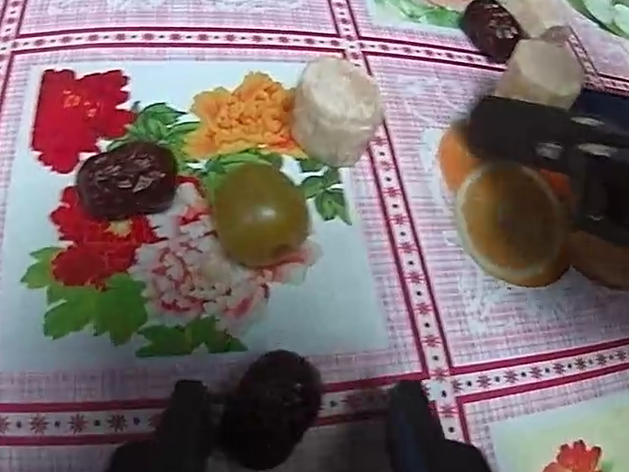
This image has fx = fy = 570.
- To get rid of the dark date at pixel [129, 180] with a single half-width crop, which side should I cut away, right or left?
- left
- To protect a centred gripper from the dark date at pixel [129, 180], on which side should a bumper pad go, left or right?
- left
